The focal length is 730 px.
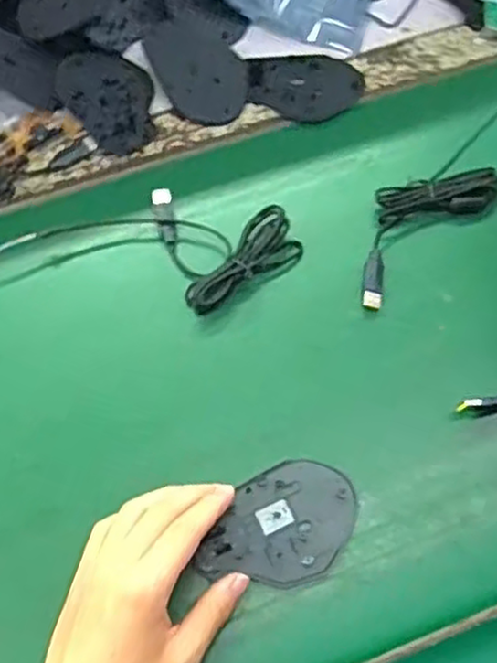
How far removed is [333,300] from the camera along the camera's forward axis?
0.548m

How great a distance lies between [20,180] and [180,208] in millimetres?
135

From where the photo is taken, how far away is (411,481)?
19.02 inches

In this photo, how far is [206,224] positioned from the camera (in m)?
0.574

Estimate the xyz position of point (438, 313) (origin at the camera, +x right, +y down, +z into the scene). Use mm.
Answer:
(141, -14, 540)

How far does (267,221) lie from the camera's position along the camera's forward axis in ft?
1.813

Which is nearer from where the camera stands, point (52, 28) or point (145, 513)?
point (145, 513)

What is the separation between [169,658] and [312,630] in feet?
0.305

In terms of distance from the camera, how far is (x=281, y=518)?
47.3cm

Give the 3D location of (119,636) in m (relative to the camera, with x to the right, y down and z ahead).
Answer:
(-0.069, 0.164, 0.392)

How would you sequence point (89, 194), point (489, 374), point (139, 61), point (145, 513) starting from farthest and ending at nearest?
1. point (139, 61)
2. point (89, 194)
3. point (489, 374)
4. point (145, 513)

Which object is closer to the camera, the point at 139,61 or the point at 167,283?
the point at 167,283

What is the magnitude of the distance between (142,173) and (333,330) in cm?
20.8

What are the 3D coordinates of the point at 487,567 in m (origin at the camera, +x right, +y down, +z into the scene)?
(0.151, 0.149, 0.457)

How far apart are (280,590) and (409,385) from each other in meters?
0.167

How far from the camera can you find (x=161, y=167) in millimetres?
601

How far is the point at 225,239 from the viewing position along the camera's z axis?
56.8 centimetres

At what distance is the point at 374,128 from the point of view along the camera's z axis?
0.626 m

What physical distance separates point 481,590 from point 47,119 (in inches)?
19.44

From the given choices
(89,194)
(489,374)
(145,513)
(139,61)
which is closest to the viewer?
(145,513)

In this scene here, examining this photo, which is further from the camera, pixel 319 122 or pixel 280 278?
pixel 319 122

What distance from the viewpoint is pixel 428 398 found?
0.510 metres

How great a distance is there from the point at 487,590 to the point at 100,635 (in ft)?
0.779
